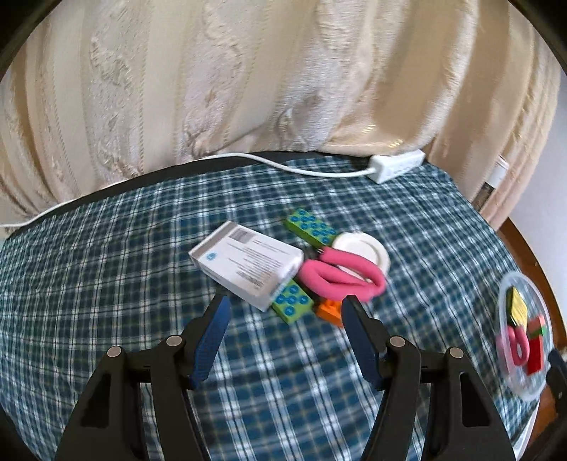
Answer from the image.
**Question:** Please determine whether the spot at (164, 87) is closer to the camera than the spot at (445, 169). Answer in JSON.
**Answer:** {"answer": true}

**Question:** Depth check: which is nearer the camera, the spot at (244, 394) or the spot at (452, 305)? Answer in JSON.
**Answer:** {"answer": "spot at (244, 394)"}

**Question:** How far is the spot at (164, 219) beyond the spot at (308, 313) as seen from the camera in centimetres? Answer in JSON.
**Answer:** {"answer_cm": 6.3}

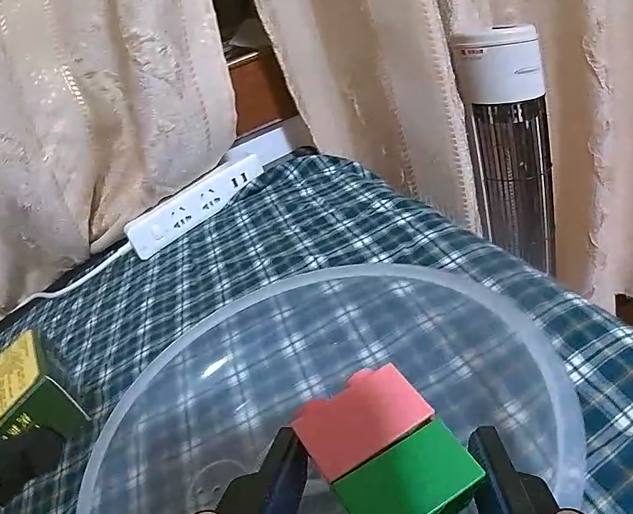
**Question:** Please determine whether the spot at (565, 373) is closer to the camera than the spot at (338, 322). Answer in JSON.
**Answer:** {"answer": true}

**Question:** Depth check: which is nearer the camera, the spot at (57, 388) or the spot at (587, 303)? Answer in JSON.
**Answer:** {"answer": "spot at (57, 388)"}

**Question:** How far is the spot at (602, 102) beyond the spot at (74, 23) as seen from the camera in centimetres? Answer in JSON.
**Answer:** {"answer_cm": 14.9}

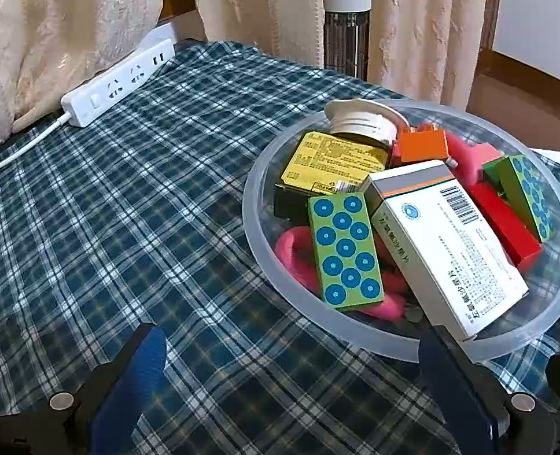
**Question:** Please determine whether the spot at (135, 56) is closer to the camera than the spot at (505, 271). Answer in JSON.
**Answer:** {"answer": false}

**Question:** Depth check: which is nearer the camera, the spot at (450, 404) or the spot at (483, 270)? Answer in JSON.
**Answer:** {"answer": "spot at (450, 404)"}

**Question:** How far is the spot at (292, 88) beyond the spot at (210, 445) as seen from the camera in centimetres? Answer in JSON.
**Answer:** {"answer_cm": 22.7}

